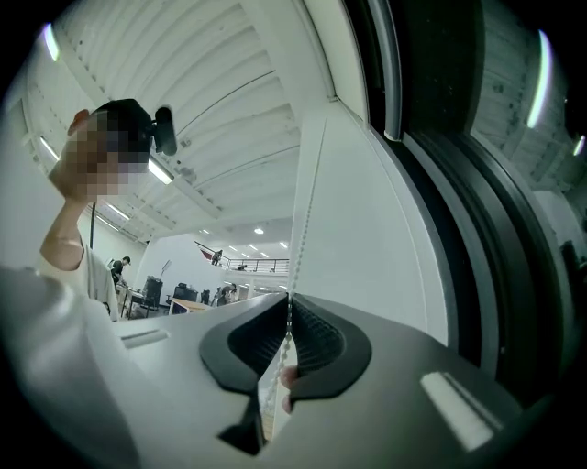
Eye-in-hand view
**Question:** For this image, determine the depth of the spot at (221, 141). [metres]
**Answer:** 1.19

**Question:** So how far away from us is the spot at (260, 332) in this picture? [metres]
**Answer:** 0.07

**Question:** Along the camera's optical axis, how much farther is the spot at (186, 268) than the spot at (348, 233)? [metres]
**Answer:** 3.46

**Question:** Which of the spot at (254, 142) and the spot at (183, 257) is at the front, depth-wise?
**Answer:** spot at (254, 142)

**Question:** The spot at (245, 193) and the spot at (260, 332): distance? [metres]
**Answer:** 1.98

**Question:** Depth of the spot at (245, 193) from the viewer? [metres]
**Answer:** 1.85

